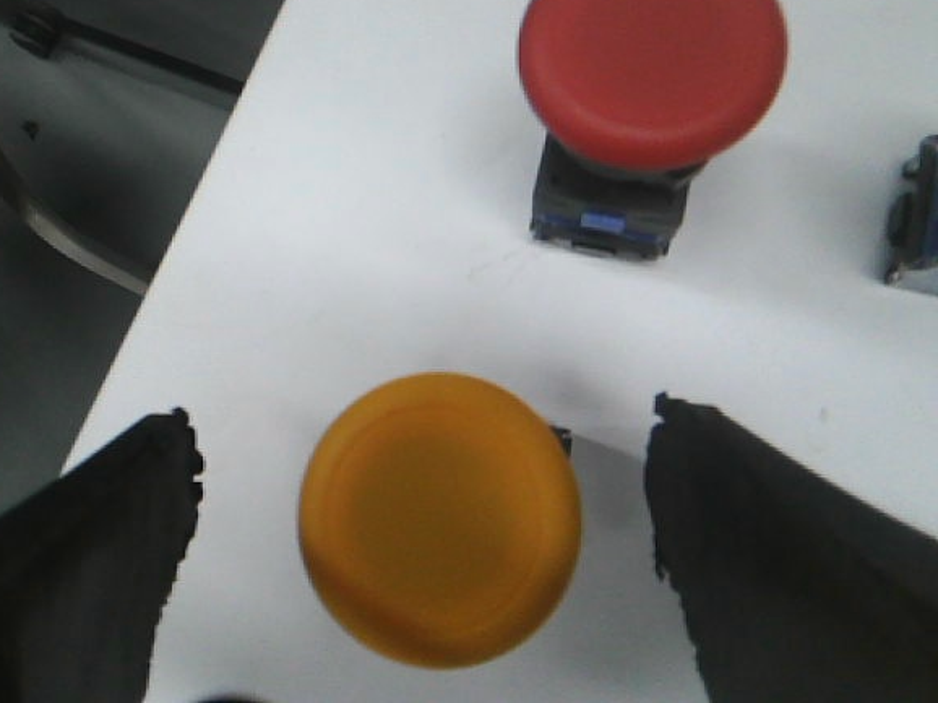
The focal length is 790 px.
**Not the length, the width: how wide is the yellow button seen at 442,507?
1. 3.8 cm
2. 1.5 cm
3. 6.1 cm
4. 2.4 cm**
1

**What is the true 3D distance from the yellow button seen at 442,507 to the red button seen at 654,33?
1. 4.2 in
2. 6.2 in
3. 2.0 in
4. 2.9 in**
4

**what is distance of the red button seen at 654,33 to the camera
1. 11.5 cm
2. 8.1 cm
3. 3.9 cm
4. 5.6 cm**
1

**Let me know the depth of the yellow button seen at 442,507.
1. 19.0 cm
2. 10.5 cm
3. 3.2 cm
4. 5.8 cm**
2

